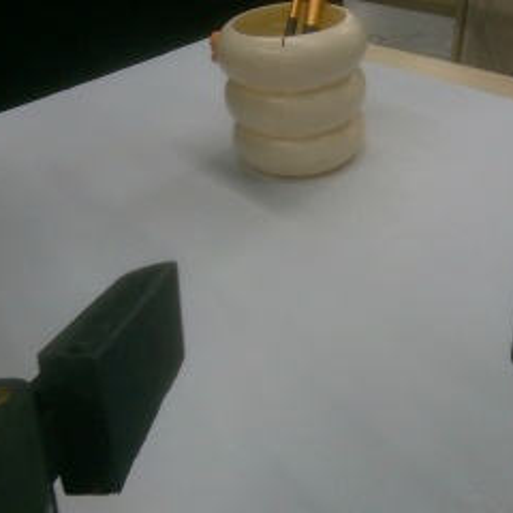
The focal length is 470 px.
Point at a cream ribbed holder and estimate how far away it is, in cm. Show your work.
Location: (293, 90)
Endpoints: (225, 90), (364, 90)
Span in pixels = 364 − 225 = 139 px
Real span ≈ 9.5 cm
Depth = focal length × real span / span in pixels = 470 × 9.5 / 139 = 32.1 cm
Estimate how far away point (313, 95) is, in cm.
29.9
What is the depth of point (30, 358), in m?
0.24
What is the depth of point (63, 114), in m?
0.45
